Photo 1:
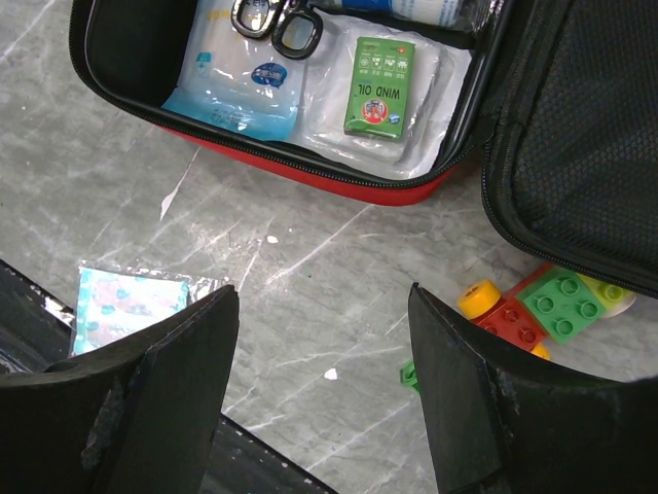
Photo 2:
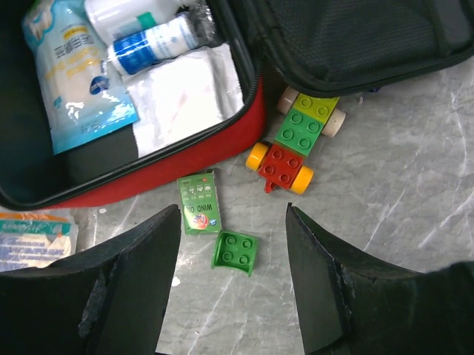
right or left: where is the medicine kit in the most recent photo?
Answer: right
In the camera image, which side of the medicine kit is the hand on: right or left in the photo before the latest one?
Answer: left
